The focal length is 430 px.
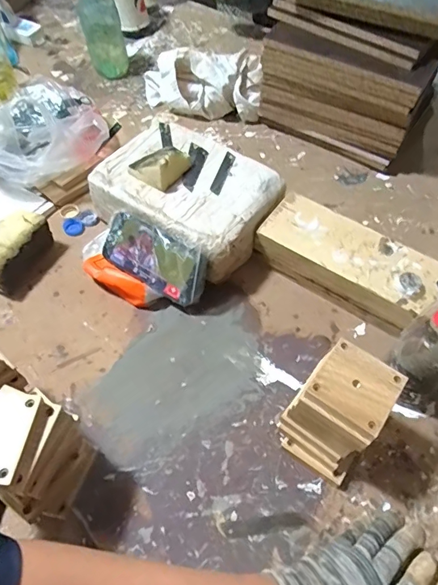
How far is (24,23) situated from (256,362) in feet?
3.396

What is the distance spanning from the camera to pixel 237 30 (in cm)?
110.5

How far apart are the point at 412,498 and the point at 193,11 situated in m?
1.230

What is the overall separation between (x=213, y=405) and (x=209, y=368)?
5.6cm

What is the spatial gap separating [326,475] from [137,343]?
0.309 m

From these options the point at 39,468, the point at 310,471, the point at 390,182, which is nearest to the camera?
the point at 39,468

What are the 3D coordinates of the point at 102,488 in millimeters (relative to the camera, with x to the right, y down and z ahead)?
(-137, 231, 512)

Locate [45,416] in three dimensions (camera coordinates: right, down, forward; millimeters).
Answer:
(-167, 119, 418)

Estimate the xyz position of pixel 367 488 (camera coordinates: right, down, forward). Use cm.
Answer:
(18.4, 24.2, 53.6)

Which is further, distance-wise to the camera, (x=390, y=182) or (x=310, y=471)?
(x=390, y=182)

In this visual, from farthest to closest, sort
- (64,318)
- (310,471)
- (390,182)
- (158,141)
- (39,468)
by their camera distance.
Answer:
(390,182)
(158,141)
(64,318)
(310,471)
(39,468)

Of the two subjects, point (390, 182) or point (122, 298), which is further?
point (390, 182)

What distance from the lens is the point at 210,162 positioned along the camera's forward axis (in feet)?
2.344

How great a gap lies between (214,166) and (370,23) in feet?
1.236

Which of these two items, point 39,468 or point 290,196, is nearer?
point 39,468

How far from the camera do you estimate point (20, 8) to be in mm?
1135

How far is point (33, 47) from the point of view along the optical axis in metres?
1.070

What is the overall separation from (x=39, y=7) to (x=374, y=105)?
980 millimetres

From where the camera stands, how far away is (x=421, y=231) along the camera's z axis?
77.5cm

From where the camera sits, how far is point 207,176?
2.283 ft

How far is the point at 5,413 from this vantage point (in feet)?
1.329

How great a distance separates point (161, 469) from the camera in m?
0.531

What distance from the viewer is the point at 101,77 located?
996 millimetres
